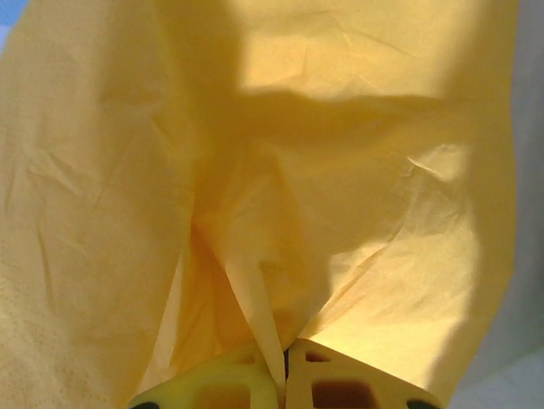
* **direct distance the spot at (252, 350)–the spot at (262, 369) (m):** 0.009
* **depth reading for the spot at (398, 382) (m):** 0.067
* **the spot at (148, 406) z-depth (m):** 0.061
* **the spot at (402, 384) distance from lens (m):** 0.066
* **the spot at (262, 369) distance from lens (m):** 0.074
